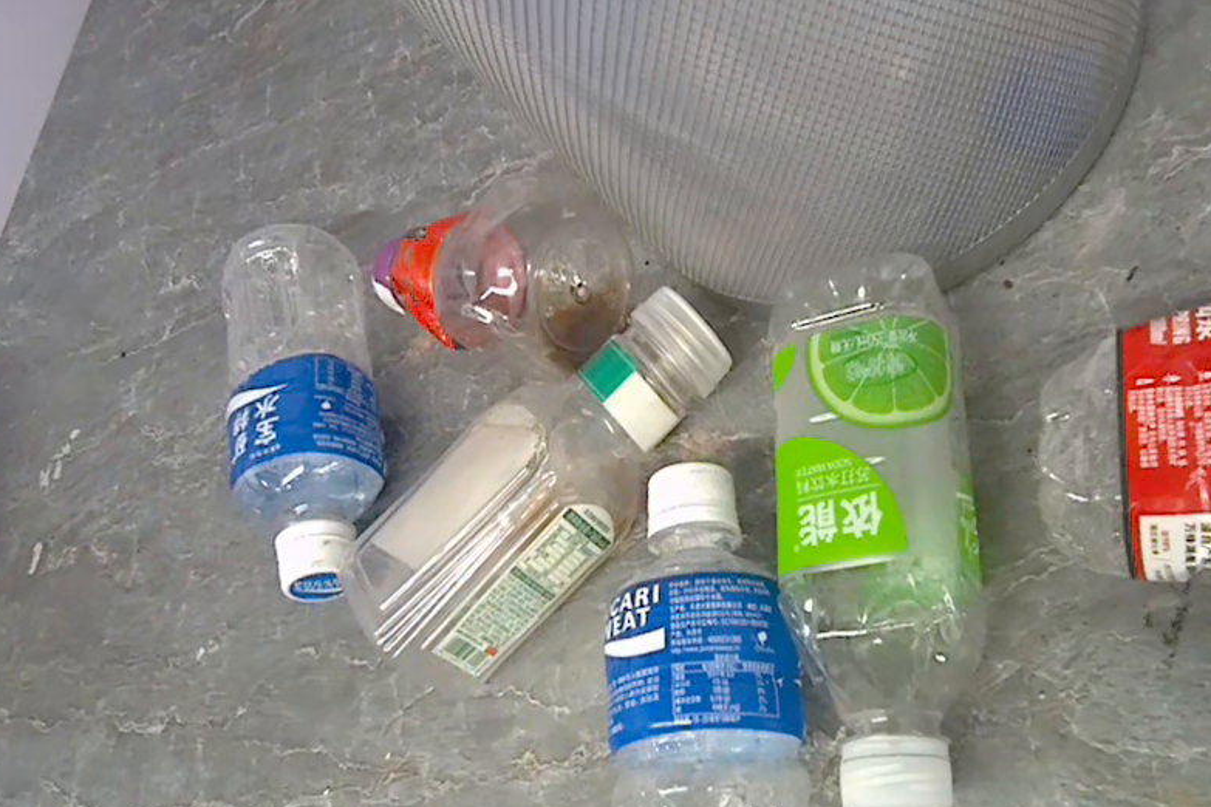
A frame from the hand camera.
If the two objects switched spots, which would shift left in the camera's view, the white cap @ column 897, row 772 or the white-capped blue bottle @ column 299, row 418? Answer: The white cap
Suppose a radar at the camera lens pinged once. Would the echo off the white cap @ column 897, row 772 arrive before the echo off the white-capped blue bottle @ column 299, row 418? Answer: Yes
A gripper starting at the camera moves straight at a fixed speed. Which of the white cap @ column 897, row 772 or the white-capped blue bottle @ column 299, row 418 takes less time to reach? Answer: The white cap
